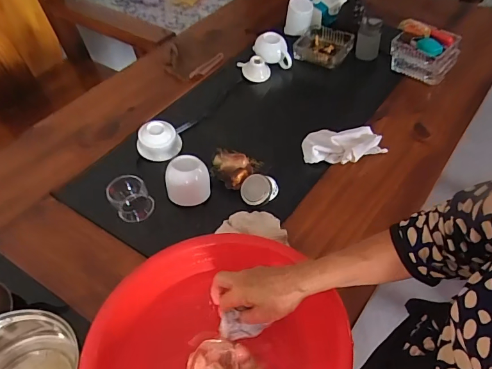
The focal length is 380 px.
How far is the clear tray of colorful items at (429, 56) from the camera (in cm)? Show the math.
Opposite edges: (391, 40), (455, 63)
True span ≈ 15.8 cm
Span in the image = √((455 - 391)² + (63 - 40)²) = 68 px
Distance = focal length × true span / span in the image = 380 × 15.8 / 68 = 88.3 cm
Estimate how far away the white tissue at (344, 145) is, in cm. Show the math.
Opposite edges: (303, 157), (387, 150)
True span ≈ 16.4 cm
Span in the image = √((387 - 303)² + (157 - 150)²) = 84 px
Distance = focal length × true span / span in the image = 380 × 16.4 / 84 = 74.2 cm
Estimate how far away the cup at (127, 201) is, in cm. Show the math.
Opposite edges: (116, 177), (145, 220)
True span ≈ 8.9 cm
Span in the image = √((145 - 116)² + (220 - 177)²) = 52 px
Distance = focal length × true span / span in the image = 380 × 8.9 / 52 = 65.0 cm
